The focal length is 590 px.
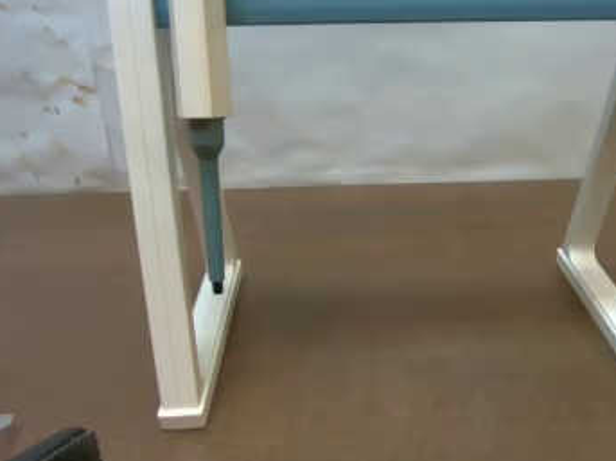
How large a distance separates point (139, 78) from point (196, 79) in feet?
0.14

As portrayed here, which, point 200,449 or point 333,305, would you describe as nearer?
point 200,449

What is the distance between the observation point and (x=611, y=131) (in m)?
0.35

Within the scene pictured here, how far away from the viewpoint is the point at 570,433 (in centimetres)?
30.7

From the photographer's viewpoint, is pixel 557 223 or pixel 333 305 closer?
pixel 333 305

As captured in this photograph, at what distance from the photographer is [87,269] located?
50.6cm

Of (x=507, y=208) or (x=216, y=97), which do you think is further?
(x=507, y=208)

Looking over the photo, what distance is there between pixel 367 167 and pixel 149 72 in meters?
0.36

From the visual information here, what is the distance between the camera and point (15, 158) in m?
0.64

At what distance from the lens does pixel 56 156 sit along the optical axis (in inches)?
25.08

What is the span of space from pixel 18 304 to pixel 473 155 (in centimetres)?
43.7

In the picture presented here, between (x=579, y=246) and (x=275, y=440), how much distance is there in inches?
10.68

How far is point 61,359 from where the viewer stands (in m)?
0.41

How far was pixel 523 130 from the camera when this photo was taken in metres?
0.60

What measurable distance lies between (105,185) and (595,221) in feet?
1.59

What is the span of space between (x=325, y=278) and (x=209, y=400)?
0.492 feet

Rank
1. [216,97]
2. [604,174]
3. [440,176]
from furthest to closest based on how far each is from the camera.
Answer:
1. [440,176]
2. [604,174]
3. [216,97]

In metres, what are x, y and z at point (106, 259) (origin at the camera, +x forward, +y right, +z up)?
(0.519, -0.167, -0.025)

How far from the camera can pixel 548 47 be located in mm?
561

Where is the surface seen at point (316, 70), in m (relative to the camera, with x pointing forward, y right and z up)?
(0.586, 0.011, 0.156)

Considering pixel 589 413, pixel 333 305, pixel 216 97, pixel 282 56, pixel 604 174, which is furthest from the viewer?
pixel 282 56

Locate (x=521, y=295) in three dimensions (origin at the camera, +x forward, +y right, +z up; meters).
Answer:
(0.427, 0.162, -0.049)

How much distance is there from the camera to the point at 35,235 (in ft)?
1.86
